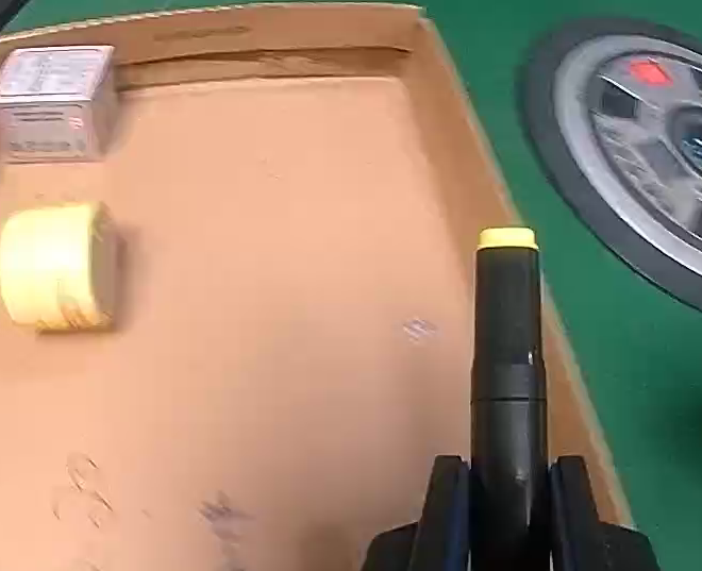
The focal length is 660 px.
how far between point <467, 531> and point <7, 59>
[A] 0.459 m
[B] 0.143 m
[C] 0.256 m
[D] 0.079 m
C
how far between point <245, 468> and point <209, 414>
0.022 m
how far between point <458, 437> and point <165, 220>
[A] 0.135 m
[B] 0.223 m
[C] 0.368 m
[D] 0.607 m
A
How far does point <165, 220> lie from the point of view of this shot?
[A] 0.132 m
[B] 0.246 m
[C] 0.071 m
B
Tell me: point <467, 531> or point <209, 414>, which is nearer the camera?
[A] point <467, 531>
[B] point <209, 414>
A
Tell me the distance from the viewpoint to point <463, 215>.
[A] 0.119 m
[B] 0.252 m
B
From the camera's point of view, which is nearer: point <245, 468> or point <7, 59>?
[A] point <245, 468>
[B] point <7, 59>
A
